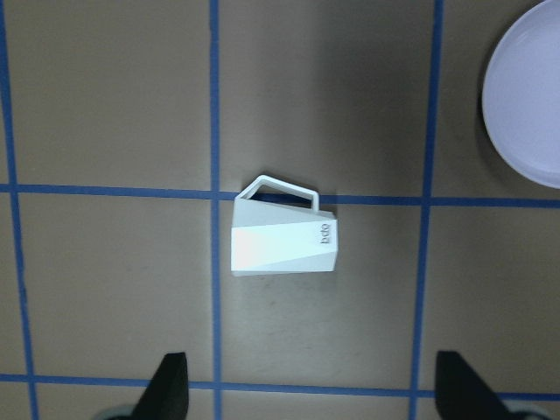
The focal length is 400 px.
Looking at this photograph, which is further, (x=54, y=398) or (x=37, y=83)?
(x=54, y=398)

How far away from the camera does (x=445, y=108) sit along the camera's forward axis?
44.5 cm

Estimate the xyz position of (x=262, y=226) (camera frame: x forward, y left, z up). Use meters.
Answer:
(0.397, 0.021, -0.017)

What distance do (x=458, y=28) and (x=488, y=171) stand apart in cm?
15.9

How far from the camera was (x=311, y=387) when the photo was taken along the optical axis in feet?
1.638

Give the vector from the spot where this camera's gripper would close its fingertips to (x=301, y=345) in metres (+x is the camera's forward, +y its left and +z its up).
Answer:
(0.332, -0.010, -0.107)

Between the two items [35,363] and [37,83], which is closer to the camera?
[37,83]

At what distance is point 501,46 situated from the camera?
414 millimetres

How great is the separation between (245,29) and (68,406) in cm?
50.9

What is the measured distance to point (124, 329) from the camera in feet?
1.622

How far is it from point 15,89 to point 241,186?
27.7cm

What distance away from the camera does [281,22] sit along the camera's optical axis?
0.435 meters

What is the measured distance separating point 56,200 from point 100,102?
12.6 cm

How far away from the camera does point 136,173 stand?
1.524 feet

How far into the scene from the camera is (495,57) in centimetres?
41.6

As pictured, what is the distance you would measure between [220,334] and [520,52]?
46.1 cm

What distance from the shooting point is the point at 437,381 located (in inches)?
5.77

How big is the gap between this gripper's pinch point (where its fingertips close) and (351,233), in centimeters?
31.8

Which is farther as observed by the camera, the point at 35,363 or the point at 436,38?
the point at 35,363

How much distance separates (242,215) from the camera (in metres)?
0.404

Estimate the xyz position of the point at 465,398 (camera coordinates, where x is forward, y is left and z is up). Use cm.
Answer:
(12.2, -5.5, -5.7)

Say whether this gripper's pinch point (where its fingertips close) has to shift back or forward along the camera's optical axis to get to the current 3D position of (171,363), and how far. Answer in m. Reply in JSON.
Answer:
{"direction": "back", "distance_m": 0.026}

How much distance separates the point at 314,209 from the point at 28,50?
36.3 centimetres

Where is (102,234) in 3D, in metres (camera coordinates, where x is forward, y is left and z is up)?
(0.477, 0.213, -0.030)

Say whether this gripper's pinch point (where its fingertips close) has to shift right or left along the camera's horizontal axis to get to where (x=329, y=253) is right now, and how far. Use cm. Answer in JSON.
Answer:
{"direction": "right", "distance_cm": 3.4}

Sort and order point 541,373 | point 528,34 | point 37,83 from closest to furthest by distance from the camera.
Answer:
point 528,34, point 37,83, point 541,373

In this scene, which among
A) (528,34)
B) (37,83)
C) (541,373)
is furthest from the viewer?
(541,373)
